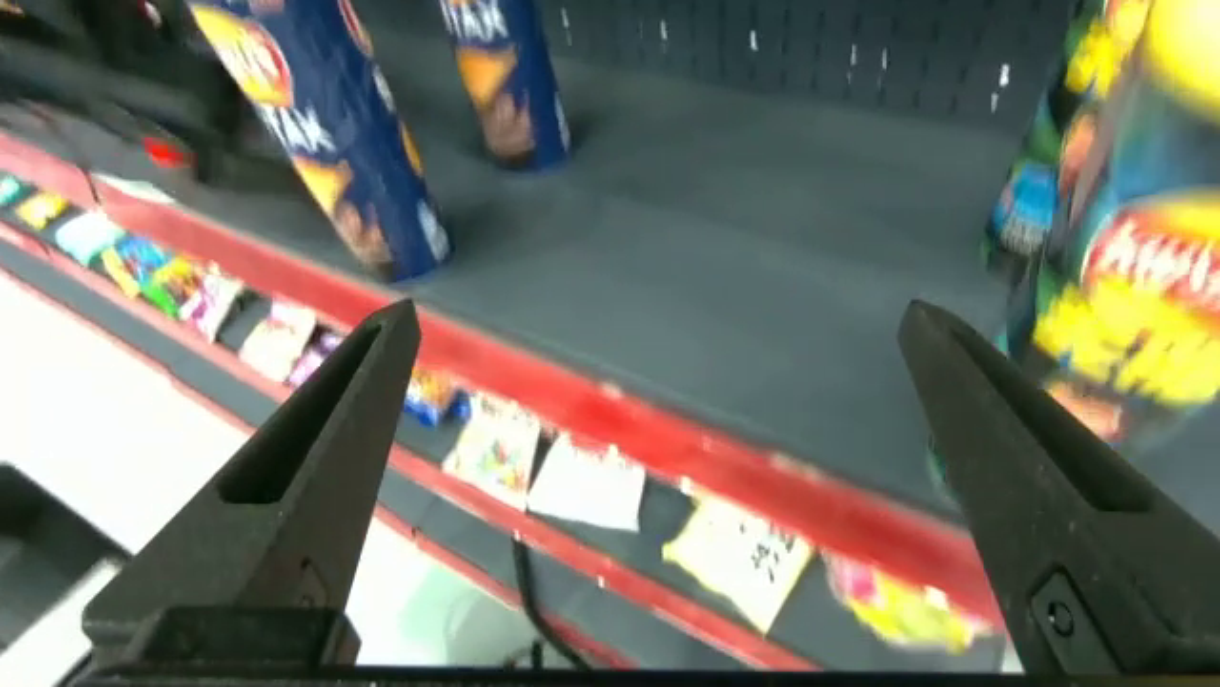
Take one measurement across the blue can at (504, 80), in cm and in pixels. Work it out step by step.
Real size ~ 6.0 cm
Opposite edges: (468, 92), (552, 66)
Apparent size = sqrt((552 - 468)**2 + (92 - 66)**2) = 88 px
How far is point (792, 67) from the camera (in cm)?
49.6
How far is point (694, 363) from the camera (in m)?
0.355
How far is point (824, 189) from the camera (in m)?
0.430
